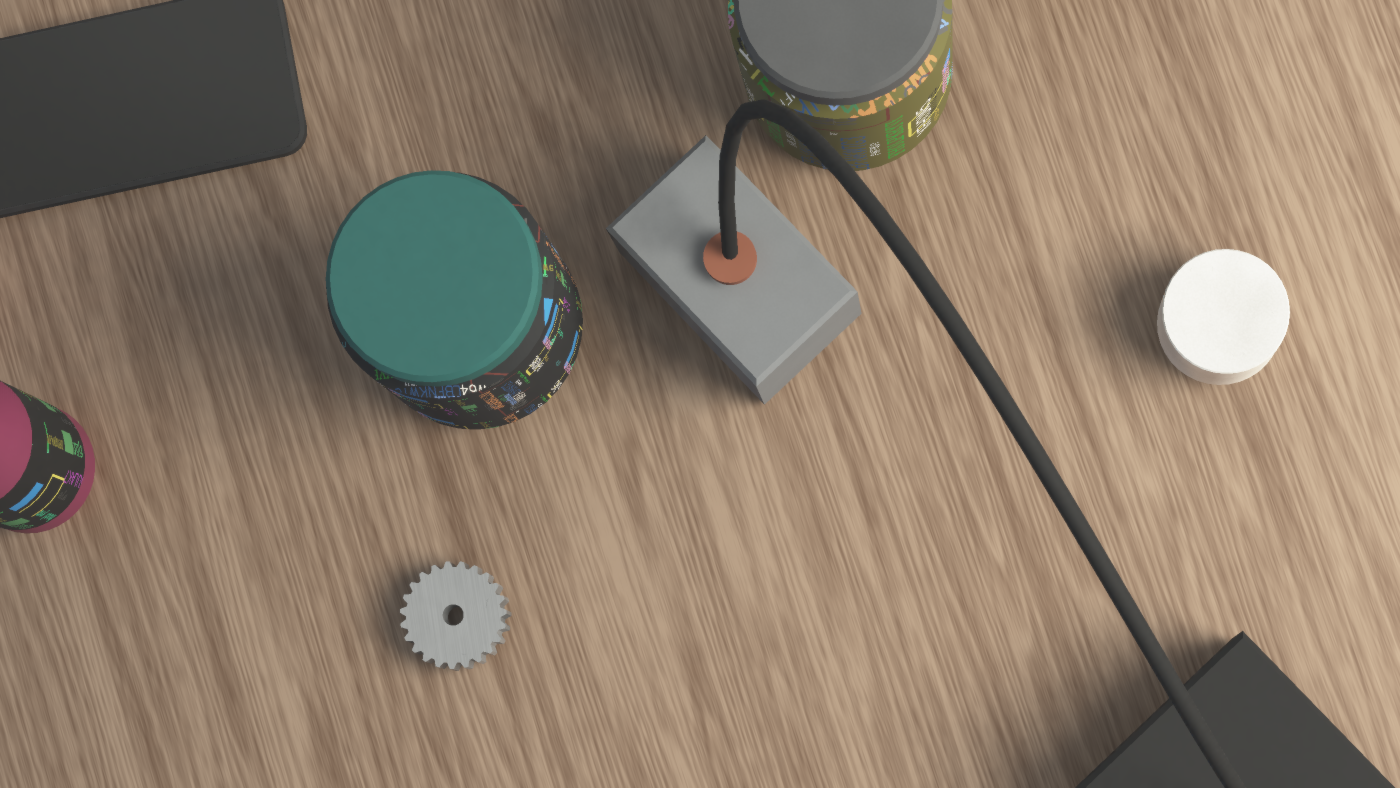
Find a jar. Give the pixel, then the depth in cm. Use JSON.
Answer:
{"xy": [453, 299], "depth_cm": 113.5}

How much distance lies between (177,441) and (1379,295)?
48.2 centimetres

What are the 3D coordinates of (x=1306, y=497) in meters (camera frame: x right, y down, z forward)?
(0.237, 0.040, 1.215)

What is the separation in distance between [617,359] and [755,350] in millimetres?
80

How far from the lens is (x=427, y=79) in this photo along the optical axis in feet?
4.159

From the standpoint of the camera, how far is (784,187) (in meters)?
1.250

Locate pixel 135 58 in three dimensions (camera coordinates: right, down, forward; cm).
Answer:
(-23.0, -13.7, 127.0)

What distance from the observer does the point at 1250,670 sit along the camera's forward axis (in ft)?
3.807

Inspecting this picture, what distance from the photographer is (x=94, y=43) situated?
1.273 meters

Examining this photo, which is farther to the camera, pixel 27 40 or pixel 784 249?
pixel 27 40

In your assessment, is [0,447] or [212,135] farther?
[212,135]

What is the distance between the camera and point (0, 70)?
127.4 centimetres

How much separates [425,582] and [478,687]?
0.047m

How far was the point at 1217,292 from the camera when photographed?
3.931 ft

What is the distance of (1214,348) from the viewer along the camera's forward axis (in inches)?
47.06

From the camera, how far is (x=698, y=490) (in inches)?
48.63

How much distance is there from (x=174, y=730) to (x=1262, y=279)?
463 millimetres
